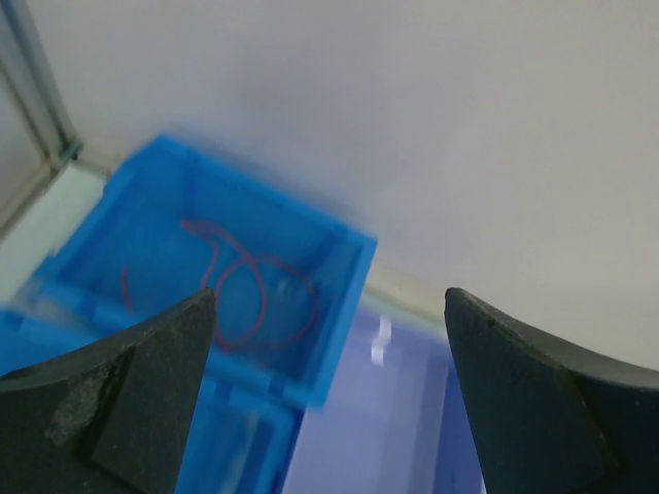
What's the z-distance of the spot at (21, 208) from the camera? 40.4 centimetres
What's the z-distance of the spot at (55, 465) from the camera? 6.7 centimetres
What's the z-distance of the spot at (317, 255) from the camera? 38.4 centimetres
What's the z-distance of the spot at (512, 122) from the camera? 25.0 centimetres
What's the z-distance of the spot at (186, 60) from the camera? 28.8 centimetres
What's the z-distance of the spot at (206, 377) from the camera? 26.6 centimetres
